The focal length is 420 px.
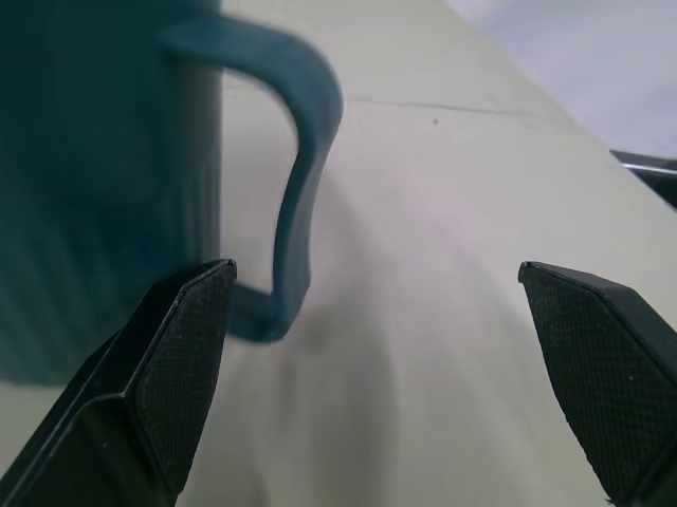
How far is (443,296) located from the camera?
0.530 ft

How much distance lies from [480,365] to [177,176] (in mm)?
113

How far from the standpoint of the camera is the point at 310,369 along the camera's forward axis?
5.04 inches

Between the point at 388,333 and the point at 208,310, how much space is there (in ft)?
0.26

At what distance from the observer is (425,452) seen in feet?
0.38

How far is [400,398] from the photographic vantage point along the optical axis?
0.13 metres

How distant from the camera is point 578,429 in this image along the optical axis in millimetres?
76

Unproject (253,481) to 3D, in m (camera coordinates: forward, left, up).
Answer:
(0.102, 0.020, -0.056)

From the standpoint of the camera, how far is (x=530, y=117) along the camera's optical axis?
31.5 centimetres

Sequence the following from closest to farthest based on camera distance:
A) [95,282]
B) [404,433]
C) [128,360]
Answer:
[128,360], [95,282], [404,433]

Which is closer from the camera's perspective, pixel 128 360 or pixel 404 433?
pixel 128 360

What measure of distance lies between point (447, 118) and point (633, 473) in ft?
0.84

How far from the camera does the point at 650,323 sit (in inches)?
2.58

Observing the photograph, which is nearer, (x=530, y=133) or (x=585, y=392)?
(x=585, y=392)

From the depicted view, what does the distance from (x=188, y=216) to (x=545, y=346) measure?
0.08 metres

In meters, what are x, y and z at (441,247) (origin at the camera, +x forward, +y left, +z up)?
(0.182, -0.047, 0.002)

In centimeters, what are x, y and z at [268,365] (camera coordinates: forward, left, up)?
(12.5, 1.9, -3.4)

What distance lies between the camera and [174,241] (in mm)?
88

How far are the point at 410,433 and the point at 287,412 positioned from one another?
0.119ft

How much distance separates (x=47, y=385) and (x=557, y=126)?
0.35 m

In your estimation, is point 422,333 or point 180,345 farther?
point 422,333

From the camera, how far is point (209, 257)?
0.10 metres

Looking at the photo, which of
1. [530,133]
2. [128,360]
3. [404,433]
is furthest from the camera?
[530,133]
